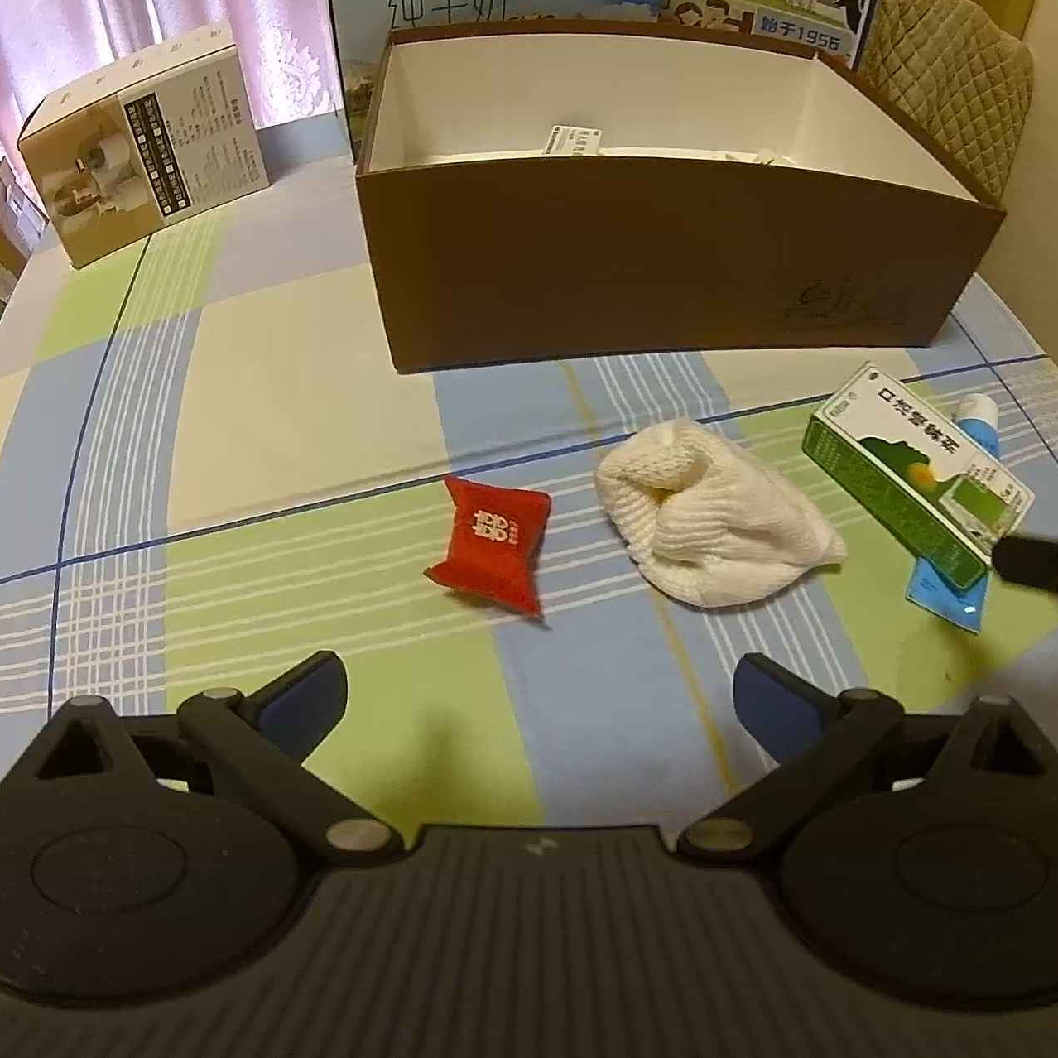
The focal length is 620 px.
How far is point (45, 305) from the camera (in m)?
0.353
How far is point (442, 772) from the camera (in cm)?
21.5
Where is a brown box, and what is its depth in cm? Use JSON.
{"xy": [505, 252], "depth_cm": 25.6}
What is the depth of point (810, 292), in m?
0.295
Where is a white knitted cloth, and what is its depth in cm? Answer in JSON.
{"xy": [716, 529], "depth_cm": 22.1}
